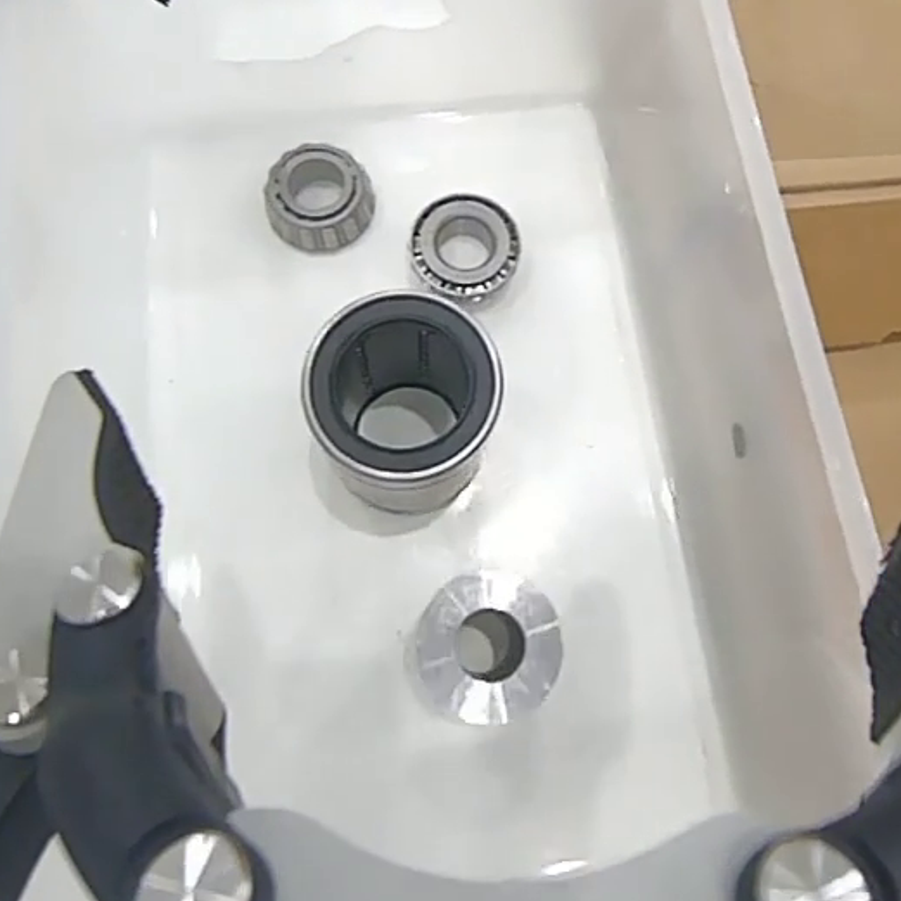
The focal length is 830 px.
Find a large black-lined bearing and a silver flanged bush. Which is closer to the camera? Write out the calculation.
Large black-lined bearing: pixel (400, 376), depth ≈ 24.0 cm
Silver flanged bush: pixel (483, 645), depth ≈ 21.5 cm
Compare the depths: 21.5 < 24.0
Answer: silver flanged bush
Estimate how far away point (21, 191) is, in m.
0.19
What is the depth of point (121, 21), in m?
0.25
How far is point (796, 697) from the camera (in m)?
0.22
